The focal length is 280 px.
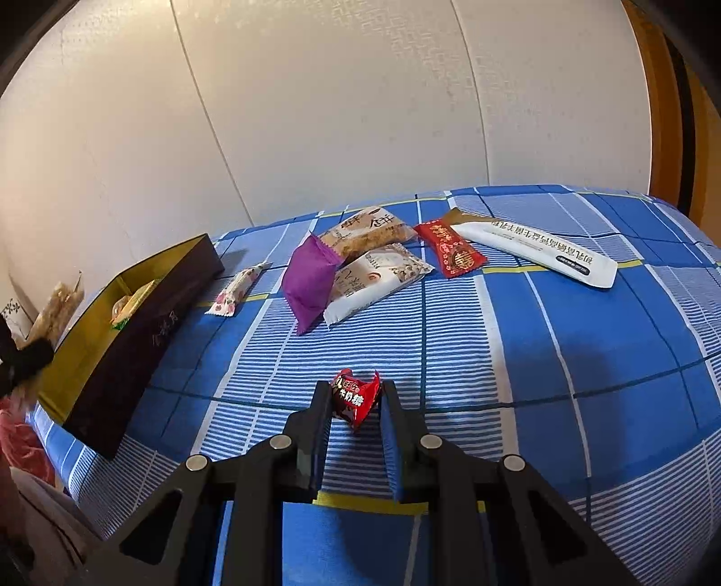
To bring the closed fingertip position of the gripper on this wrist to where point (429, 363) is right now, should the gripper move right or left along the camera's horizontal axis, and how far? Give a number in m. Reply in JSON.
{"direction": "right", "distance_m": 0.039}

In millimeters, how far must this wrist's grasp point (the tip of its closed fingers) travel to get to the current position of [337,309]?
73

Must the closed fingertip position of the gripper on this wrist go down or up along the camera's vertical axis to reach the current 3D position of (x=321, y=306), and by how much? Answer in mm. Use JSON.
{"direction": "up", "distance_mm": 42}

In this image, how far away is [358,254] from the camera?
0.233 metres

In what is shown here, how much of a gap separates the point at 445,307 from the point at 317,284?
0.274 feet

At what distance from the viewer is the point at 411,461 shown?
0.074 m

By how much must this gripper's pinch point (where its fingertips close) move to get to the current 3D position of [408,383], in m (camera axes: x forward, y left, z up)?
(0.010, -0.026, 0.001)

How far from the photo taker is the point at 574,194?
0.239 meters

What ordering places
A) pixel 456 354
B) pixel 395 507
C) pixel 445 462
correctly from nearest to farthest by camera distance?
pixel 445 462, pixel 395 507, pixel 456 354

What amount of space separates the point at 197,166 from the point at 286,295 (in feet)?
1.235

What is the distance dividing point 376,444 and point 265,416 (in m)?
0.068

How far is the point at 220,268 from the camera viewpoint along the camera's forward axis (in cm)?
30.9

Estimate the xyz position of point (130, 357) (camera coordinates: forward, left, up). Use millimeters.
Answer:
(176, 192, -37)

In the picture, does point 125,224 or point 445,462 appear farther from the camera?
point 125,224

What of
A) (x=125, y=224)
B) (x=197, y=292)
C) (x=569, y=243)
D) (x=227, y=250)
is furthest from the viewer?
(x=125, y=224)

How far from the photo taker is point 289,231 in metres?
0.342

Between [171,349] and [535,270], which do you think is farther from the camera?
[171,349]

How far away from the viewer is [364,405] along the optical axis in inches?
4.50

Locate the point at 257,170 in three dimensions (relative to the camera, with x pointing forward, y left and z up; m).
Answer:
(0.373, 0.155, 0.226)

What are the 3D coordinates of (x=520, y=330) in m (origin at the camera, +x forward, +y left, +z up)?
(0.142, -0.096, -0.009)

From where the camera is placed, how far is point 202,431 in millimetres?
146

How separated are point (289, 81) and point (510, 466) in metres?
0.442

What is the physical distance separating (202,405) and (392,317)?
14.3 centimetres

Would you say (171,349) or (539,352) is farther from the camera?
(171,349)

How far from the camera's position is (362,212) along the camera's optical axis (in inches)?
10.49

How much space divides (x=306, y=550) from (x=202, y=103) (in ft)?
1.743

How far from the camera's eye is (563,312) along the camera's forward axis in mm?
139
